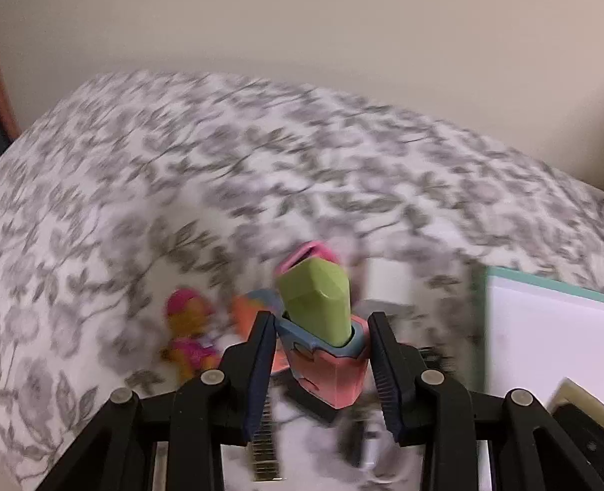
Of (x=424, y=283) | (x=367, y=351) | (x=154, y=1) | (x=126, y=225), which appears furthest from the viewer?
(x=154, y=1)

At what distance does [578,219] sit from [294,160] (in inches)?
18.13

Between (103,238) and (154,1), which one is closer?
(103,238)

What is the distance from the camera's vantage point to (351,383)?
0.109m

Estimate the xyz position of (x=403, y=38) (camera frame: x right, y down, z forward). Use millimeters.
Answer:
(157, -328, 387)

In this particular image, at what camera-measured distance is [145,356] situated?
0.227 meters

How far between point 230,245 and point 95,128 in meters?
0.375

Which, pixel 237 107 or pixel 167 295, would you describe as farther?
pixel 237 107

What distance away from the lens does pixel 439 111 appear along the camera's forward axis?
17.83 inches

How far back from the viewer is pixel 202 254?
0.288m

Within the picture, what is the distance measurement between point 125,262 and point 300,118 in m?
0.307

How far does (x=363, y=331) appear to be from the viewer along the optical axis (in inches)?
4.43

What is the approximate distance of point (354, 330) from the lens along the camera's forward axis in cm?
11.3

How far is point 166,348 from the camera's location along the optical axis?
0.764ft

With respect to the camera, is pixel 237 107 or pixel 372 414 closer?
pixel 372 414

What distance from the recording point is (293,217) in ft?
1.047

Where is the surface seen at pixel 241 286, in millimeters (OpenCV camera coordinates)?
(-55, 37, 272)

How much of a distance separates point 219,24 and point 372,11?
11.14 inches

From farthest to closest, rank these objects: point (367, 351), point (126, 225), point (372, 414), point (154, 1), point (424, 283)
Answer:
point (154, 1) → point (126, 225) → point (424, 283) → point (372, 414) → point (367, 351)

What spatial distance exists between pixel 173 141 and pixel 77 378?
0.325 m

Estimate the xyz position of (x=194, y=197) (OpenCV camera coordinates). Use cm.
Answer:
(-12.2, -5.3, 32.8)

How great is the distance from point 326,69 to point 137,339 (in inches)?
19.12

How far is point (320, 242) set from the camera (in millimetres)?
302
